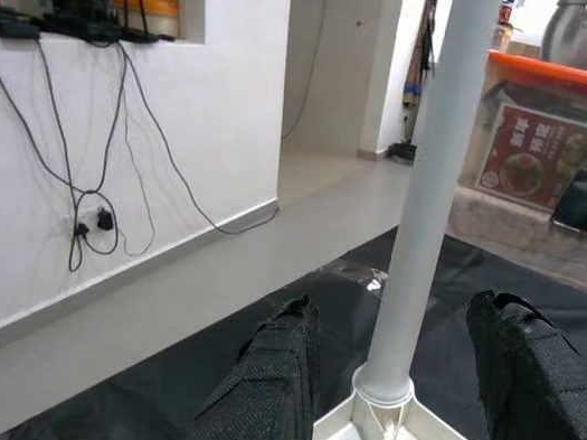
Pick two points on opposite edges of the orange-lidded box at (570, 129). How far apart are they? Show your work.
Actual span ~ 25.8 cm
Endpoints: (555, 204), (583, 71)
Apparent span = sqrt((583 - 555)**2 + (204 - 71)**2) = 136 px
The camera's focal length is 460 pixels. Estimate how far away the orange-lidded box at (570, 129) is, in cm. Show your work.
Depth = focal length * actual span / apparent span = 460 * 25.8 / 136 = 87.3 cm
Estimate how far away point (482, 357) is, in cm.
9.6
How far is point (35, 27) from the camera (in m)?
1.101
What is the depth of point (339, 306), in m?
0.535
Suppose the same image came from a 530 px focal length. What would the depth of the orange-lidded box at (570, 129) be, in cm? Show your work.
Depth = focal length * actual span / apparent span = 530 * 25.8 / 136 = 100.5 cm
